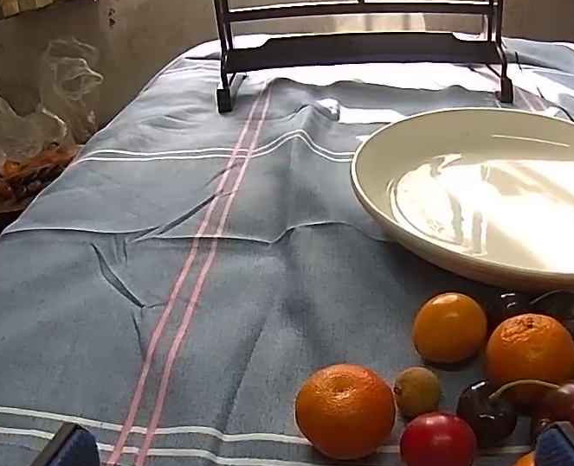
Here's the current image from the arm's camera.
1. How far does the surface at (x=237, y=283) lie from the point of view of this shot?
I'd say 340 mm.
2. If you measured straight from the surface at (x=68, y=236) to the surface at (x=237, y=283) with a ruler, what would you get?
The distance is about 155 mm.
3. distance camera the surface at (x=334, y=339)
Its depth is about 286 mm.
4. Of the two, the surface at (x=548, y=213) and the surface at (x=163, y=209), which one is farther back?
The surface at (x=163, y=209) is more distant.
